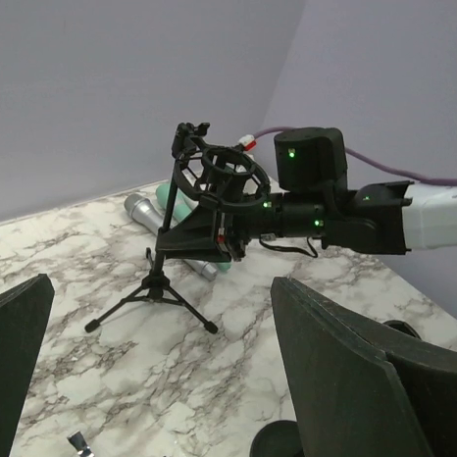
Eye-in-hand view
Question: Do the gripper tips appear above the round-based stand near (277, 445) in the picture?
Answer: yes

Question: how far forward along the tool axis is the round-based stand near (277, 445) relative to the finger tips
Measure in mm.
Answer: 27 millimeters

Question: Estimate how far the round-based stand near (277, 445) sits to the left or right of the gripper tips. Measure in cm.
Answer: right by 12.8 centimeters

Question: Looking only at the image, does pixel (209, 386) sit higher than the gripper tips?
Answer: no

